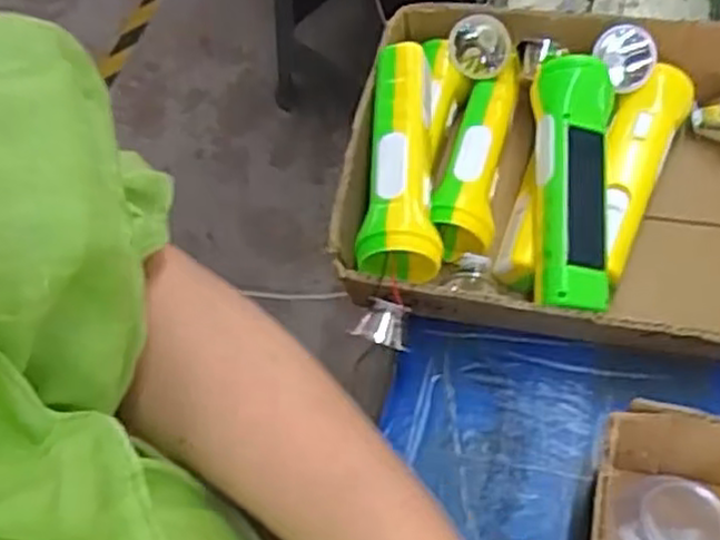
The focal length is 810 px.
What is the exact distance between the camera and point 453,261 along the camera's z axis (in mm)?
557

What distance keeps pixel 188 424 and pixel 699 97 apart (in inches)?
17.92

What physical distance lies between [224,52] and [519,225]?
1.45 m

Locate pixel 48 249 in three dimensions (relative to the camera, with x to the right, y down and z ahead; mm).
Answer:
(-86, -6, 227)

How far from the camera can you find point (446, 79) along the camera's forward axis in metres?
0.60

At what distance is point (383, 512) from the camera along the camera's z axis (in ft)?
0.91

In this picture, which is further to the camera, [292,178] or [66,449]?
[292,178]

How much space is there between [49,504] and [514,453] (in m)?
0.34

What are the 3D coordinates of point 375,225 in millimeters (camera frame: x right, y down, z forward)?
(9, -27, 485)

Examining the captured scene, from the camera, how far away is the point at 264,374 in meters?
0.31

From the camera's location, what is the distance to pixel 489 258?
530mm

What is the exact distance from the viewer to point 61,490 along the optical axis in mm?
219

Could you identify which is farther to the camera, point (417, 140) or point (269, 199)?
point (269, 199)

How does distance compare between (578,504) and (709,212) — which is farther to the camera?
(709,212)

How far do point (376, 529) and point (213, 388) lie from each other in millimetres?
83

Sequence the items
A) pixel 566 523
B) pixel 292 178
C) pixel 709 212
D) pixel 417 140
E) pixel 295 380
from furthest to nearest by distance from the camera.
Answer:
pixel 292 178 → pixel 709 212 → pixel 417 140 → pixel 566 523 → pixel 295 380

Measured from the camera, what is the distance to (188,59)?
186.5 centimetres

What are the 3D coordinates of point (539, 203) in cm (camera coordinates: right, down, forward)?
(11.2, -4.2, 50.5)

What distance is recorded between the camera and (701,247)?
1.873ft

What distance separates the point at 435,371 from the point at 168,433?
0.25 m

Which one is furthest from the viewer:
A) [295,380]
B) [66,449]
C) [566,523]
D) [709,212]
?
[709,212]

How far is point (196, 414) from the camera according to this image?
314mm

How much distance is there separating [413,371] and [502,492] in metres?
0.10
